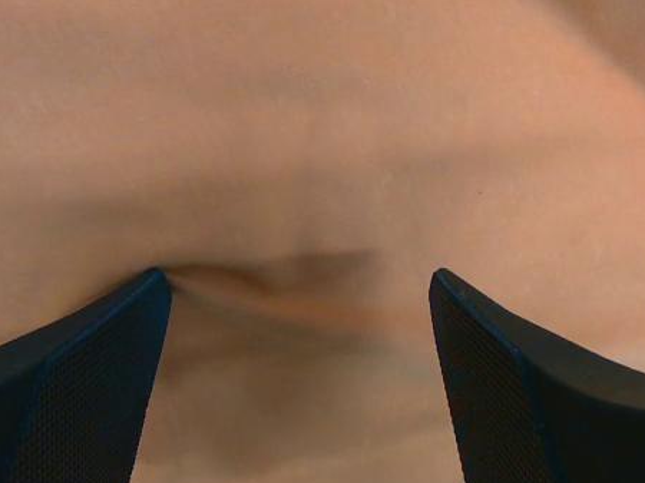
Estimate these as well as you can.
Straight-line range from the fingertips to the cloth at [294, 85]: 5.3 cm.
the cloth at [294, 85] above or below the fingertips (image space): Above.
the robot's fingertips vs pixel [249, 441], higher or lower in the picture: Higher.
